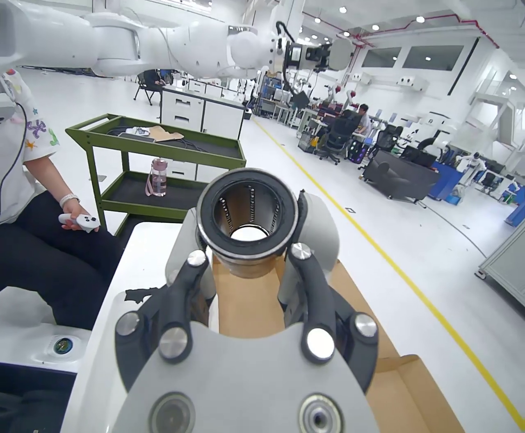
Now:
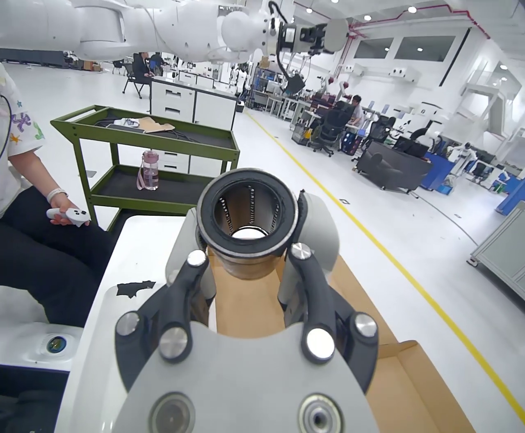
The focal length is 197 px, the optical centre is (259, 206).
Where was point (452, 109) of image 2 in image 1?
[460, 119]
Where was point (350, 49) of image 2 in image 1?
[357, 58]
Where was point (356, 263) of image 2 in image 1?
[361, 273]
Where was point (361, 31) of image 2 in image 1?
[369, 40]
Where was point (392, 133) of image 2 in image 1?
[399, 141]
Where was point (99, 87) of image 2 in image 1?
[112, 94]
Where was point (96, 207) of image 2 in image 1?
[105, 212]
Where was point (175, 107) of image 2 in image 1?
[185, 115]
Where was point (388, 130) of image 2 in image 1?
[395, 139]
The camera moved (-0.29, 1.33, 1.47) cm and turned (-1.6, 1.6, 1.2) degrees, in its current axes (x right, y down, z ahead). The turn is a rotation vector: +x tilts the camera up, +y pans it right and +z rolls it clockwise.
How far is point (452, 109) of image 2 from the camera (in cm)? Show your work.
In image 1: (460, 119)
Lens distortion: too large to triangulate
Depth ≈ 428.5 cm
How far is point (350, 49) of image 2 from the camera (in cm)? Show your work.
In image 1: (357, 58)
Lens distortion: too large to triangulate
Depth ≈ 577.9 cm
